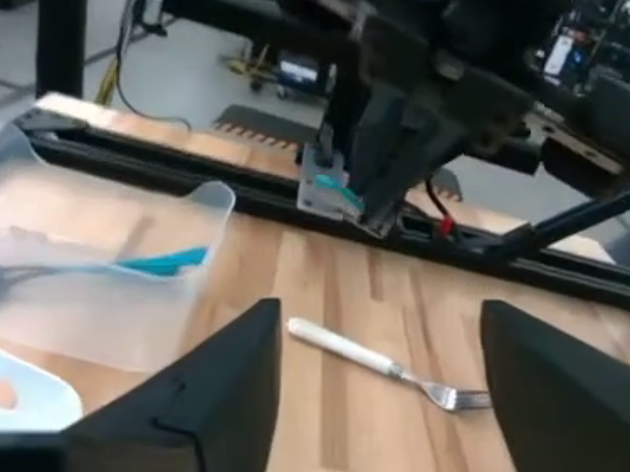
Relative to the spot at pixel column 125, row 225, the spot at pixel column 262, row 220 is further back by 2.9 inches.
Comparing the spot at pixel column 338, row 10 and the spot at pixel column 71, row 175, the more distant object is the spot at pixel column 71, row 175.
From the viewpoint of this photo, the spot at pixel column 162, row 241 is 18.7 inches away.
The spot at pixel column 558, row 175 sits 10.0 inches from the camera.
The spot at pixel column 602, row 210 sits 21.2 inches from the camera.
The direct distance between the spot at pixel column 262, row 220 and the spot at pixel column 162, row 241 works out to 4.5 inches.
